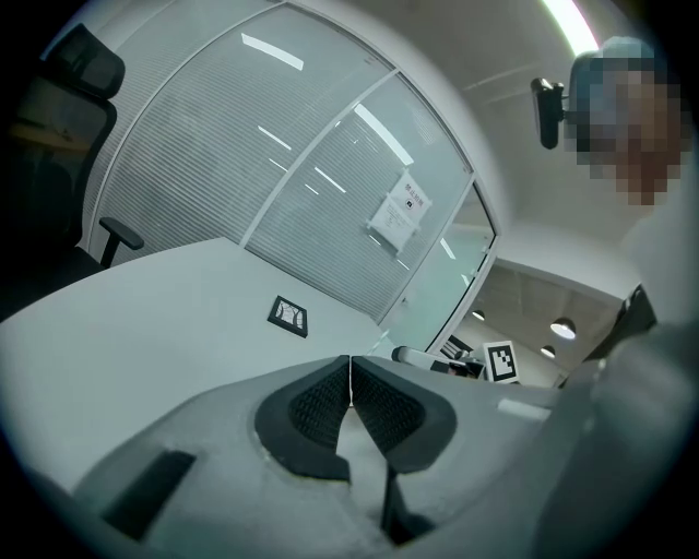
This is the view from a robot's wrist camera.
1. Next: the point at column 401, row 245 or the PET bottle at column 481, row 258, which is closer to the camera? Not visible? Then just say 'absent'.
absent
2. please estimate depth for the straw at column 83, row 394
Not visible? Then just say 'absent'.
absent
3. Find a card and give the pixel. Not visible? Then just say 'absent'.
column 287, row 316
